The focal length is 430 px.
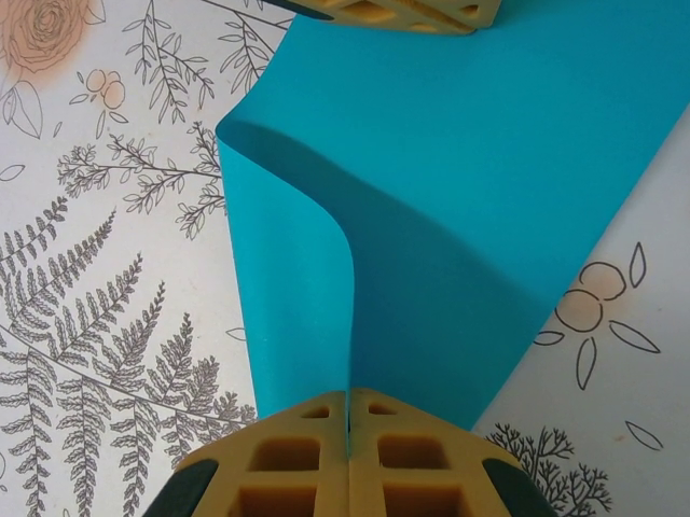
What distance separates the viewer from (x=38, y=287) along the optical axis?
0.142 m

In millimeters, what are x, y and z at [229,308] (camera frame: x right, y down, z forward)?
(-33, 14, 119)

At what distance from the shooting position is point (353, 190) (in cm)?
10.6

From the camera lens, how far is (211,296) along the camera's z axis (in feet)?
0.396

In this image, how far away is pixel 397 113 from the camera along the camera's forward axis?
0.340ft

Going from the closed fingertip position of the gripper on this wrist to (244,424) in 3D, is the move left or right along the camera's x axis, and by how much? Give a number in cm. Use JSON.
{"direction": "left", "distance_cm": 2.8}

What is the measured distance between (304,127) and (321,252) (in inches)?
1.33

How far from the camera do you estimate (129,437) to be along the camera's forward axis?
4.89 inches

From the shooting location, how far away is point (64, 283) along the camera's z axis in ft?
0.453

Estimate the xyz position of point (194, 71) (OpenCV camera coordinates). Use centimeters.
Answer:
(-4.7, -5.8, 13.1)

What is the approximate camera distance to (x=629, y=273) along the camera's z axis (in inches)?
3.55

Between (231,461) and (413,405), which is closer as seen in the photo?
(231,461)

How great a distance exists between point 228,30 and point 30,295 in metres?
0.109

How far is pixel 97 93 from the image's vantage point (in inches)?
5.60

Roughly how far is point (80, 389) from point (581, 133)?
0.156 m

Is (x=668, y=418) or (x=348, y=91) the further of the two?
(x=348, y=91)

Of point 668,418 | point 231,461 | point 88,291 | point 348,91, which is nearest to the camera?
point 231,461

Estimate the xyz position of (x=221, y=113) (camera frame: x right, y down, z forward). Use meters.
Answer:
(-0.037, -0.043, 0.126)

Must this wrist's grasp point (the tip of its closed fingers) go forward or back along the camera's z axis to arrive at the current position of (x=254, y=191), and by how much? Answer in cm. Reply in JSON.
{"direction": "forward", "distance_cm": 1.9}

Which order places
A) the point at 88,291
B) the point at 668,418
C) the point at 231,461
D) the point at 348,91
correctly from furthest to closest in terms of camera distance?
the point at 88,291 → the point at 348,91 → the point at 668,418 → the point at 231,461

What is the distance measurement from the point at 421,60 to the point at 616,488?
0.342ft

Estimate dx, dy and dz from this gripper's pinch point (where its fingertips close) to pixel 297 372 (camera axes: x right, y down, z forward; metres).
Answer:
(-0.013, -0.006, 0.012)

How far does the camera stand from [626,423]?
0.088 metres

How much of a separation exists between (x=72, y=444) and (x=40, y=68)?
0.131 m

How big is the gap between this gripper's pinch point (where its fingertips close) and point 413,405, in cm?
1.5

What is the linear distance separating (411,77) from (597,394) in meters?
0.084

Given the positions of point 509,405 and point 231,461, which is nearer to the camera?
point 231,461
